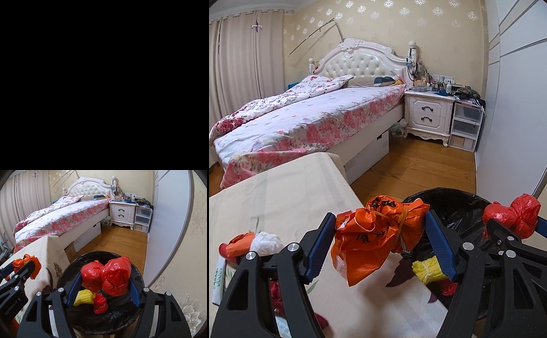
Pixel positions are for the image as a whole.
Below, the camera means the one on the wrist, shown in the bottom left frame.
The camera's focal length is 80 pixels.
Input: Which lies at a shorter distance from the camera: the open bin @ 138,275 or the knotted red plastic bag @ 109,275?
Output: The knotted red plastic bag.
Input: How much distance lies between the knotted red plastic bag @ 109,275 and the surface at 43,204, point to point? (Unit: cm) No need to be exact.
Output: 336 cm.
Input: How far is the surface at 111,321 from where the picture was taken? (Unit: cm) No need to be exact.
Output: 19 cm.
Input: I need the actual distance from the surface at 81,210 to the surface at 96,287, not the on-screen one. (Unit: cm) No need to be exact.
Output: 102 cm.
Input: What is the depth value of the surface at 60,223? (Unit: cm) No need to be exact.
Output: 69 cm.
